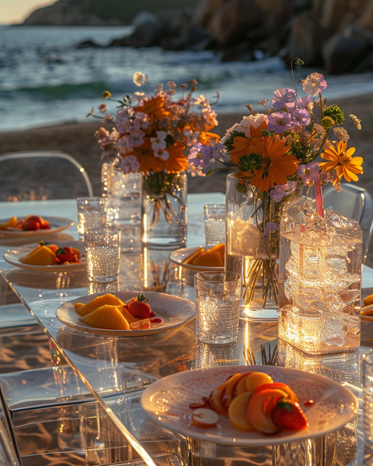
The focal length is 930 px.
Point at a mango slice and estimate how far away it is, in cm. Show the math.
Pixel: (106, 318)
Endpoints: (81, 317), (128, 322)
Apparent size = sqrt((128 - 81)^2 + (322 - 317)^2) = 47 px
True size: about 7.2 cm
Depth = focal length * true size / apparent size = 930 * 7.2 / 47 = 142.5 cm
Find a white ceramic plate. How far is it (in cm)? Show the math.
Pixel: (204, 380)
Endpoints: (141, 403), (356, 407)
Apparent size = sqrt((356 - 141)^2 + (407 - 403)^2) = 215 px
True size: about 26.0 cm
Depth = focal length * true size / apparent size = 930 * 26.0 / 215 = 112.5 cm
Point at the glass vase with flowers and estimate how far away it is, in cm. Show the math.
Pixel: (276, 179)
Endpoints: (241, 314), (314, 73)
Apparent size = sqrt((314 - 241)^2 + (314 - 73)^2) = 252 px
True size: about 38.9 cm
Depth = focal length * true size / apparent size = 930 * 38.9 / 252 = 143.6 cm
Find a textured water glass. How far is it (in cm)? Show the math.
Pixel: (217, 306)
Endpoints: (217, 272), (217, 342)
Apparent size = 342 - 272 = 70 px
True size: about 10.5 cm
Depth = focal length * true size / apparent size = 930 * 10.5 / 70 = 139.5 cm
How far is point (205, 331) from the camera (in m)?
1.387
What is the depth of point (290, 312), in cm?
136.4
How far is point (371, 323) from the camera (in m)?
1.483
